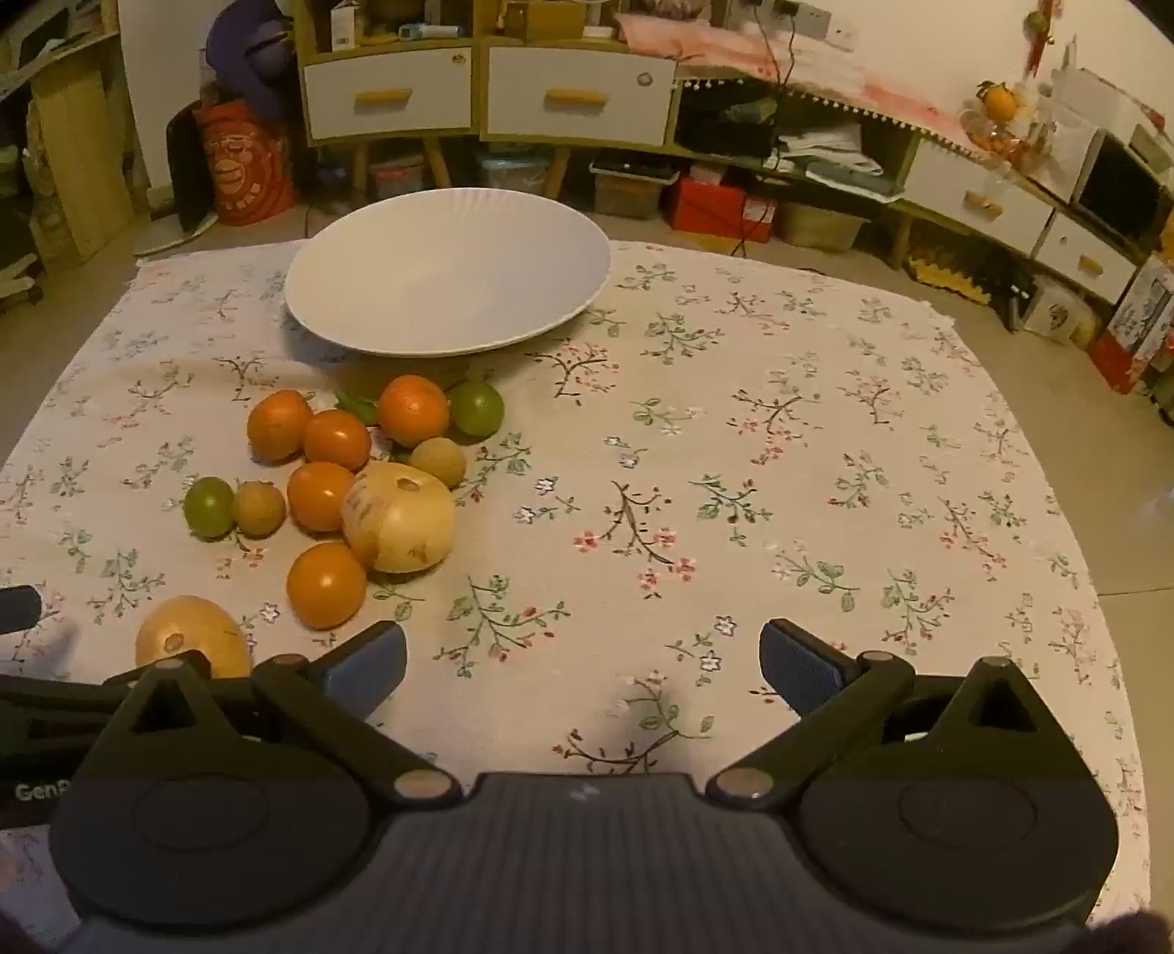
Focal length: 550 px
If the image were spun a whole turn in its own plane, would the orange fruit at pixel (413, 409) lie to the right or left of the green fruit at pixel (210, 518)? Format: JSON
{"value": "right"}
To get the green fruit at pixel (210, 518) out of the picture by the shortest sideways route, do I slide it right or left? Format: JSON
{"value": "left"}
